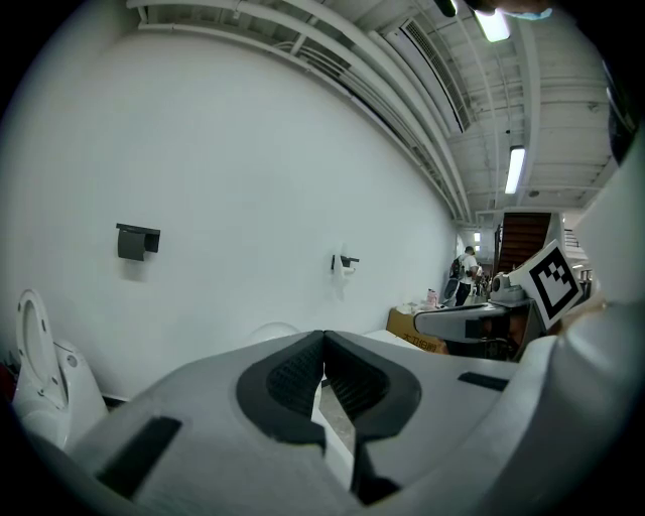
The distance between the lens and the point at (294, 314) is 35.4 inches.
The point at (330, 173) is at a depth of 38.2 inches.
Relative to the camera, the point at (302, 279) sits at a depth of 36.1 inches.
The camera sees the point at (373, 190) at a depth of 48.8 inches.
